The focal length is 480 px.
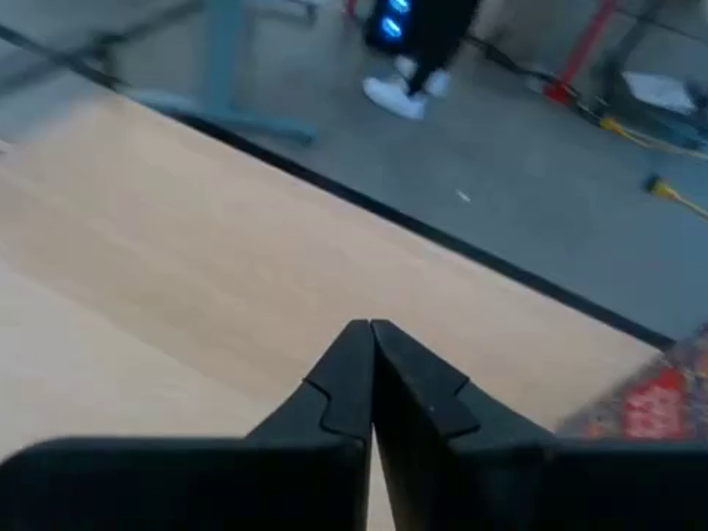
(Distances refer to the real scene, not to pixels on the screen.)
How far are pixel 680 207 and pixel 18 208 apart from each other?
101.09 inches

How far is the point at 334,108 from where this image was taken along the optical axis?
2.017 meters

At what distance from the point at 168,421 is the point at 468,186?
1855mm

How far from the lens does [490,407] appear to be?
0.068 meters

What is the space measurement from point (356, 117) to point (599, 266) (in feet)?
3.618

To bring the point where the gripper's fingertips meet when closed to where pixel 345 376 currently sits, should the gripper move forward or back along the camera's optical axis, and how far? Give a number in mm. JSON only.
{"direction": "back", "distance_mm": 34}

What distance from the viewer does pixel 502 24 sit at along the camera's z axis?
2893mm

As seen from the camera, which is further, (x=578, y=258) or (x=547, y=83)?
(x=547, y=83)

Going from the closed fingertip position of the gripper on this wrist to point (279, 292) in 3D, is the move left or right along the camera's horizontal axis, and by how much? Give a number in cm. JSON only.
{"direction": "left", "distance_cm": 3.3}

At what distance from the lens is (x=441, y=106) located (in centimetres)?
224.6

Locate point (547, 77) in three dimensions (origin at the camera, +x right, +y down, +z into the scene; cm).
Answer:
(104.5, -101.8, 263.5)

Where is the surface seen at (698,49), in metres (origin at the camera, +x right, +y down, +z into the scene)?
(2.222, -1.398, 3.192)

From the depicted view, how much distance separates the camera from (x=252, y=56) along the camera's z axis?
2.120 meters

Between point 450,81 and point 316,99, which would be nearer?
point 316,99

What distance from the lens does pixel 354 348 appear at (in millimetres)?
88

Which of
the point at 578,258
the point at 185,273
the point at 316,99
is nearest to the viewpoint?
the point at 185,273

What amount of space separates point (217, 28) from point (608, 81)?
221.2 cm

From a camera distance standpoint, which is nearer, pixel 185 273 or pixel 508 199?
pixel 185 273

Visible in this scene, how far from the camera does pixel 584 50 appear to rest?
279.4cm

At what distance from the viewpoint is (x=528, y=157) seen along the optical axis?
2.146m

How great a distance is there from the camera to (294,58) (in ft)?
7.228

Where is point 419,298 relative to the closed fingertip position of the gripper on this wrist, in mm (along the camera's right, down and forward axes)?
(22, -5, 87)

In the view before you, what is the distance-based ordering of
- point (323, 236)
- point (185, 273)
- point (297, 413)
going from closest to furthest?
point (297, 413)
point (185, 273)
point (323, 236)

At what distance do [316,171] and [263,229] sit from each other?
1551mm

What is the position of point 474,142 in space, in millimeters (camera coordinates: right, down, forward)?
(520, -537, 2114)

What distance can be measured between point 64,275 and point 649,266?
81.99 inches

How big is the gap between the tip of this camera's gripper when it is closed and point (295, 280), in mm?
83
